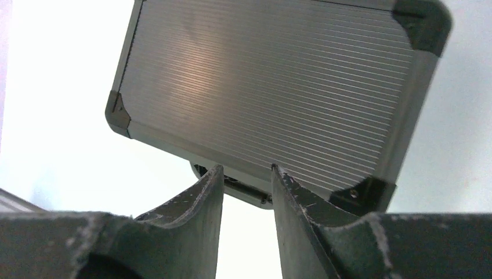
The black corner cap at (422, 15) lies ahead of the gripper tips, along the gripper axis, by 5.0 inches.
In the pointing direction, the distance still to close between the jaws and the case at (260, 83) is 4.8 inches.
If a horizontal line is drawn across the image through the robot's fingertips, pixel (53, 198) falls below it.
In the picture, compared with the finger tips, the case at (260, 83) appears higher.
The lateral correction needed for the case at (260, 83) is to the right.
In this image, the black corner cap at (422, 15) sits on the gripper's right.
